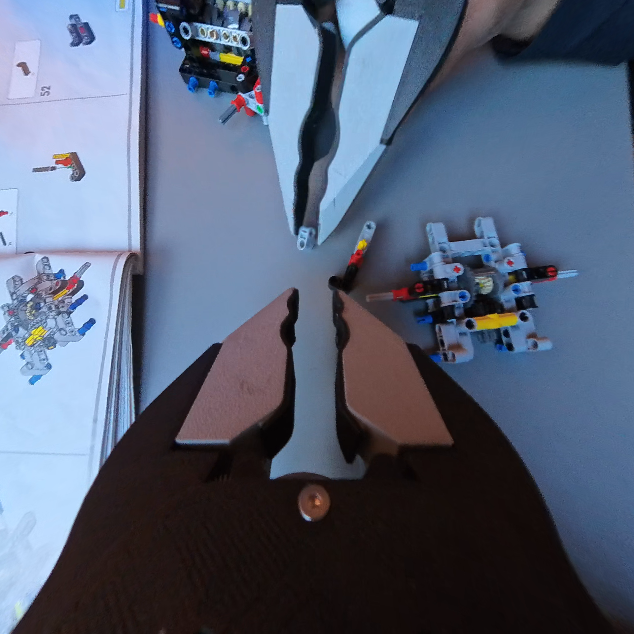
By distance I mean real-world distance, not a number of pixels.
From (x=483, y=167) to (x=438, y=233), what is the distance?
7.9cm

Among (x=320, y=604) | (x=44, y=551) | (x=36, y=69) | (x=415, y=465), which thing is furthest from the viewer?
(x=36, y=69)

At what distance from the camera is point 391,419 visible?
0.069 metres

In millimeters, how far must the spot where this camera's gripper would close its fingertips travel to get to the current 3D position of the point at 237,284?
59

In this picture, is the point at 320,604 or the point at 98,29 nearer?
the point at 320,604

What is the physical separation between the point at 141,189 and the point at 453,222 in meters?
0.220

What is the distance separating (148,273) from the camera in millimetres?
177

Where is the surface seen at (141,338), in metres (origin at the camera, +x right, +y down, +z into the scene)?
(-0.111, 0.014, 0.169)

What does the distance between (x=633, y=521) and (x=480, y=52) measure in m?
0.339

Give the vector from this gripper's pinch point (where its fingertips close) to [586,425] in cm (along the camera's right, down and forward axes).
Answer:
(16.5, 8.1, 1.0)

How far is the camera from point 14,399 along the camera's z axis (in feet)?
0.493

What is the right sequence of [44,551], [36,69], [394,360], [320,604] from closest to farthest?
[320,604], [394,360], [44,551], [36,69]

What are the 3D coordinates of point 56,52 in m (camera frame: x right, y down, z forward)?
(-0.201, -0.204, 0.205)

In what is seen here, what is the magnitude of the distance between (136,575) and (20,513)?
0.179m

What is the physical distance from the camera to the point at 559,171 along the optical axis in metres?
0.194

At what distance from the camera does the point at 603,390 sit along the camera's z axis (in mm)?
166

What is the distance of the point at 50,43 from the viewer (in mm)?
206

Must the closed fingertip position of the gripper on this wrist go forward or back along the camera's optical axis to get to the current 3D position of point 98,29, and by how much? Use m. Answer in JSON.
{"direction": "forward", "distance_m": 0.057}

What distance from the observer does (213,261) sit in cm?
18.0

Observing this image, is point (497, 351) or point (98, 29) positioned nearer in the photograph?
point (497, 351)

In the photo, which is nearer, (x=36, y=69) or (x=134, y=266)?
(x=134, y=266)

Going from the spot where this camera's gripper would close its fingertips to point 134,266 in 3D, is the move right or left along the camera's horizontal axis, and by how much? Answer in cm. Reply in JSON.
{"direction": "left", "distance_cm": 11.8}

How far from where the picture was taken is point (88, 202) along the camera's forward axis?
0.181 m

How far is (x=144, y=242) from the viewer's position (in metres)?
0.182

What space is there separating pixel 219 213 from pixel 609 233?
273 mm

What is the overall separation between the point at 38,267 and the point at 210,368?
0.530 feet

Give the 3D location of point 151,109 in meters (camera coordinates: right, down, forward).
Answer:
(-0.126, -0.157, 0.202)
